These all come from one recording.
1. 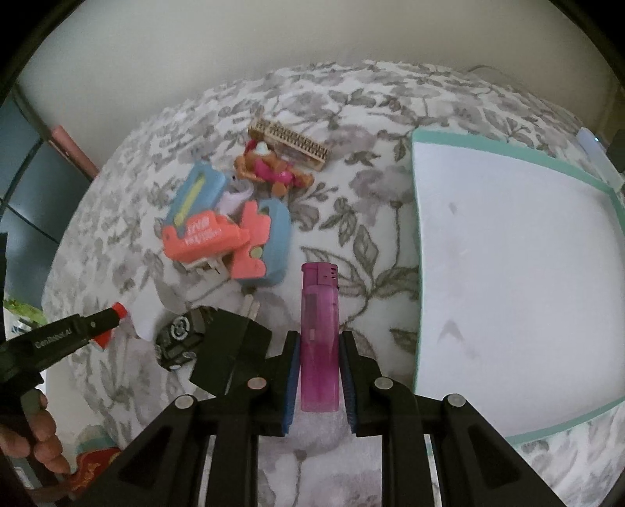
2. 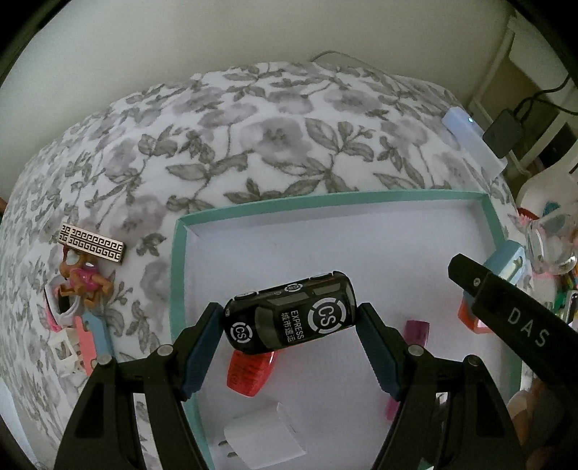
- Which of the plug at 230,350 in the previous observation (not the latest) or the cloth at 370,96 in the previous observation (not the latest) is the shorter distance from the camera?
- the plug
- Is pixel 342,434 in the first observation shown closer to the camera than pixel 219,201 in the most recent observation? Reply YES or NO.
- YES
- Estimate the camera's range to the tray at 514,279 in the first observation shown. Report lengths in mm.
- 130 millimeters
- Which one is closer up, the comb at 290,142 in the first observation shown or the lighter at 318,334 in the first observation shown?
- the lighter
